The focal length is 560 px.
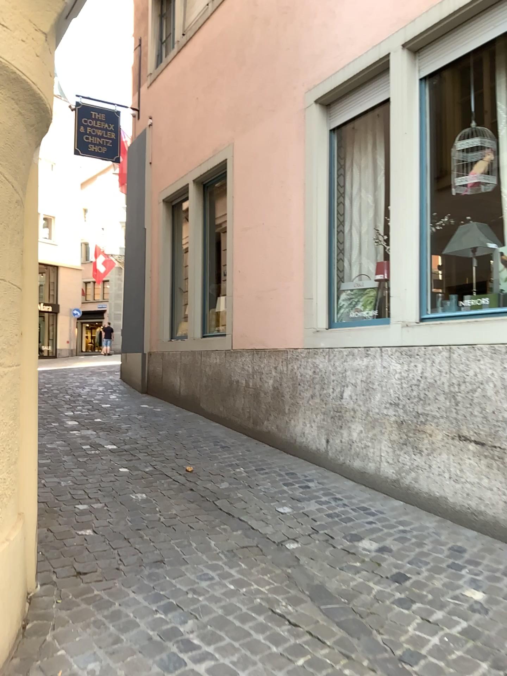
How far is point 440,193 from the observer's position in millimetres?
4129

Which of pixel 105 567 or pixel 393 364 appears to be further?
pixel 393 364

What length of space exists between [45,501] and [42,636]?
1.47m

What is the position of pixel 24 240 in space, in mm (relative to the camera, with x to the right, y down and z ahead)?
(-946, -393, 2314)

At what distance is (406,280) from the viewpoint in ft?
13.3

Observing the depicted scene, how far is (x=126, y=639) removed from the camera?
2.13m

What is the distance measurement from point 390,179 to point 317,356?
152cm

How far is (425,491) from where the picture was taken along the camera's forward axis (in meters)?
3.72

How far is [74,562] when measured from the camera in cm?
273

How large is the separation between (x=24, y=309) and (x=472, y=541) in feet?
8.77

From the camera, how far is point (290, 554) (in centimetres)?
301

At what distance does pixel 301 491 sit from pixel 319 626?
1.74 metres

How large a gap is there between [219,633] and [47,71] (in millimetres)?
2191

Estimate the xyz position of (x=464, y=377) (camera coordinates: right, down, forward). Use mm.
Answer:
(1302, 258, 3496)

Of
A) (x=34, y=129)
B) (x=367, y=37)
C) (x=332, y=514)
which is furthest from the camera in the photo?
(x=367, y=37)

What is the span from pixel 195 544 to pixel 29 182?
2.01 m

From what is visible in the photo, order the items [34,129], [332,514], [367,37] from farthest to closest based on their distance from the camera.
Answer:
[367,37]
[332,514]
[34,129]

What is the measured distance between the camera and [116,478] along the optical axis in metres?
4.11

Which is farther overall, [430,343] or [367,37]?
[367,37]

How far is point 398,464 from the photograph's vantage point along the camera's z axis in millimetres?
3941

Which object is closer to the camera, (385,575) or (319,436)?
(385,575)

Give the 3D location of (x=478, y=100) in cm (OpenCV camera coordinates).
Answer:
(155, -164, 392)

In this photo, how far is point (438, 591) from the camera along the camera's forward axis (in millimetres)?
2621
